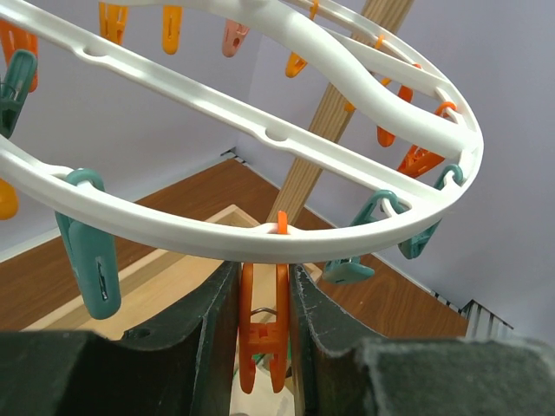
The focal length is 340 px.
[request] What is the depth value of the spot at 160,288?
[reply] Depth: 57.3 cm.
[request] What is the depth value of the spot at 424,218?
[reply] Depth: 14.6 cm.
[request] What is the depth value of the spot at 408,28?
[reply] Depth: 62.1 cm.
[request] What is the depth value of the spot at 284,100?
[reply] Depth: 84.5 cm.
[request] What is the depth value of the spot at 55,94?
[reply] Depth: 49.8 cm.
